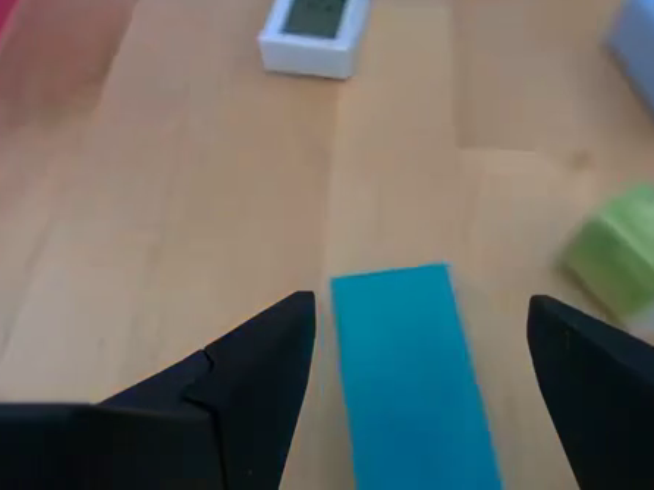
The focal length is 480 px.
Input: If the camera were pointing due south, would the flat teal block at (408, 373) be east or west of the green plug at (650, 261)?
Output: east
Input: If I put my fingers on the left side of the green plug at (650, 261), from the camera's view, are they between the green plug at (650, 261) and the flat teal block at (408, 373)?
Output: yes
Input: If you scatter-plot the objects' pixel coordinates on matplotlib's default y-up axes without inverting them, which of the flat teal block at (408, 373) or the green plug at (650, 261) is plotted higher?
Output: the flat teal block
